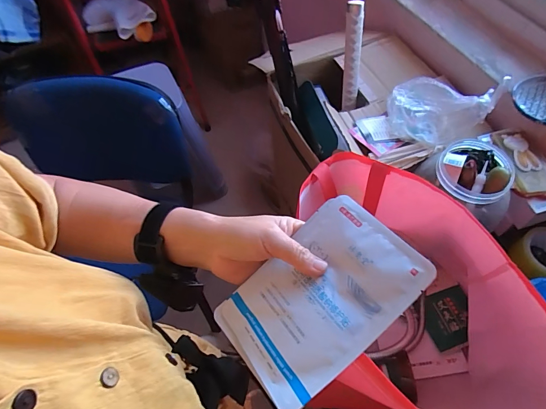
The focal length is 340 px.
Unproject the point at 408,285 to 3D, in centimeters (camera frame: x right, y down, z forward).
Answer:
(11.2, 6.7, 27.2)

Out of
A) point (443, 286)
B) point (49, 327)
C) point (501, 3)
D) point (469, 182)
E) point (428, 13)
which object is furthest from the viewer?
point (428, 13)

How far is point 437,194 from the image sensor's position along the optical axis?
1.464ft

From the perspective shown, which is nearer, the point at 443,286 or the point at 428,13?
the point at 443,286

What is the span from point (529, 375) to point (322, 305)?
317mm

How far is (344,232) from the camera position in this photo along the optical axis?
1.034ft

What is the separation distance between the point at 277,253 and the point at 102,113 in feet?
2.928

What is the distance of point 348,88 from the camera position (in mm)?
796

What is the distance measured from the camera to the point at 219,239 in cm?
31.9

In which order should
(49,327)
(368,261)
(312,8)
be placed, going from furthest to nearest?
1. (312,8)
2. (368,261)
3. (49,327)

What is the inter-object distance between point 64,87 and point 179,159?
0.355 m

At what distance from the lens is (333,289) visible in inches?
11.76

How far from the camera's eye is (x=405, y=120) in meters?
0.674

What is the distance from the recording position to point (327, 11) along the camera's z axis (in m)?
1.143

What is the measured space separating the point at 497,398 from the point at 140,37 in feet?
5.567

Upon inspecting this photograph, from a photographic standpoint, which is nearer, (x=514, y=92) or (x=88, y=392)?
(x=88, y=392)

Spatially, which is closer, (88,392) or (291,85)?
(88,392)

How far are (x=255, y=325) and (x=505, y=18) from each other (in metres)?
0.836

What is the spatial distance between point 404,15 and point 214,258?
2.722ft

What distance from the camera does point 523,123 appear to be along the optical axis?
628 mm

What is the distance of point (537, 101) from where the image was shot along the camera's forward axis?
634mm

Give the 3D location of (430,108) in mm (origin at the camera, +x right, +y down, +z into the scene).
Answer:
(316, -191, 667)

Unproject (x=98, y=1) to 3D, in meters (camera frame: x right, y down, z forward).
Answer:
(-0.756, -0.886, 1.588)
